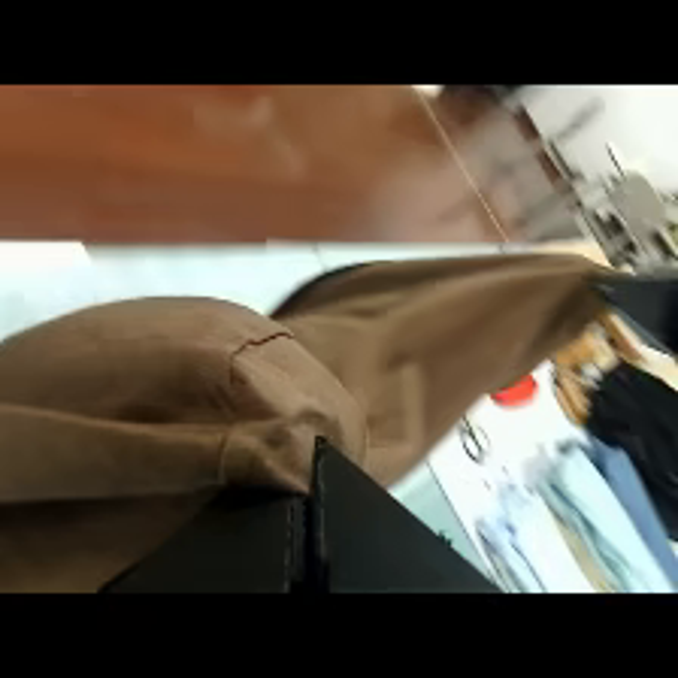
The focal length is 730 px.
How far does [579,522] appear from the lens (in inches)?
49.89

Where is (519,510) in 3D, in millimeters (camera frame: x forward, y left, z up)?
(1159, -324, -254)

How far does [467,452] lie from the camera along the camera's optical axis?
45.28 inches

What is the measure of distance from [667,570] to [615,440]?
318 mm

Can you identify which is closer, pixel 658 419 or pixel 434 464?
pixel 434 464

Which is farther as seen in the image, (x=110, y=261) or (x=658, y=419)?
(x=658, y=419)

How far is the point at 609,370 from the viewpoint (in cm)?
183.2

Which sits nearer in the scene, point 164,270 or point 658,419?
point 164,270

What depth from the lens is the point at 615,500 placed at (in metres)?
1.376

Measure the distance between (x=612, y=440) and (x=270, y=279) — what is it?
3.337ft

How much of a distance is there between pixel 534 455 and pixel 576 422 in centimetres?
31.0

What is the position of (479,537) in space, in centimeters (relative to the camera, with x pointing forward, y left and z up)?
(104.6, -23.5, -26.9)

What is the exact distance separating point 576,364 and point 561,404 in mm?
221

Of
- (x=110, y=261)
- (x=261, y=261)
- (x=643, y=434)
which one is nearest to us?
(x=110, y=261)

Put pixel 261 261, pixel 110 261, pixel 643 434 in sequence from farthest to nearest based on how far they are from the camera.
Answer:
pixel 643 434
pixel 261 261
pixel 110 261

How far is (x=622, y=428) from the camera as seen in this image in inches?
64.91

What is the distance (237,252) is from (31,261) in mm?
317

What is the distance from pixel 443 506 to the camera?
1.016 metres

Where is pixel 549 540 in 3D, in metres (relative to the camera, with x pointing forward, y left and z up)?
(1.165, -0.374, -0.304)

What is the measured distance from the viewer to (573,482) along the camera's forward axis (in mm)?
1289

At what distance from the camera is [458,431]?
3.824 ft

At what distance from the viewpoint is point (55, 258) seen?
716 mm

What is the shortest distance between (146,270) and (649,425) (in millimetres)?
1303
